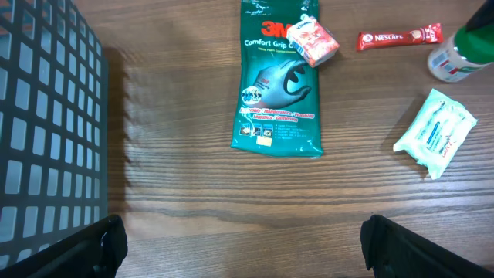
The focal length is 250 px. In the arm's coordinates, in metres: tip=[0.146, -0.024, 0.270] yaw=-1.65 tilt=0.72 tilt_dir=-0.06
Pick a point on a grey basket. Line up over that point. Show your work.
Grey basket: pixel (54, 65)
Where the gripper would land: (249, 213)
Error right in the picture ≈ -0.209 m
Error up in the picture ≈ 0.152 m
Picture right, in the arm's axes = (cos(yaw), sin(yaw)) = (cos(-1.65), sin(-1.65)) = (-0.079, -0.997)
Picture up, in the arm's axes = (-sin(yaw), cos(yaw)) = (0.997, -0.079)
Move = error right × picture right + error up × picture up = -0.209 × (-0.079, -0.997) + 0.152 × (0.997, -0.079) = (0.168, 0.196) m
Goal = tip + move = (0.146, -0.024) + (0.168, 0.196) = (0.314, 0.172) m
Length of the move = √(0.168² + 0.196²) = 0.258 m
Lined up before the move (within 0.02 m)? 0.258 ≥ 0.02, so no
